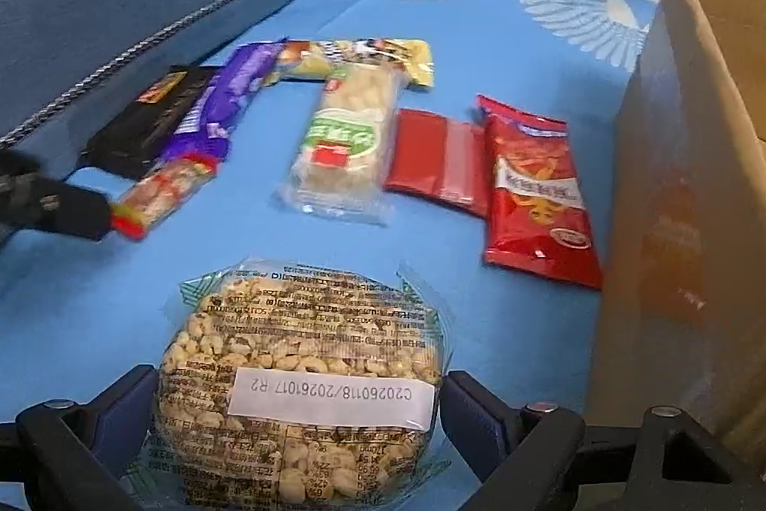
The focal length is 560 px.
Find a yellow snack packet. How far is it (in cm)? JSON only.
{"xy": [305, 61], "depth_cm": 36.1}
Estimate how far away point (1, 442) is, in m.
0.082
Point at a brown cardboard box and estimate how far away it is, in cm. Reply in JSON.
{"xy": [726, 162], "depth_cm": 12.4}
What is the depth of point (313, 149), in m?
0.276
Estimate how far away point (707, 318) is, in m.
0.113
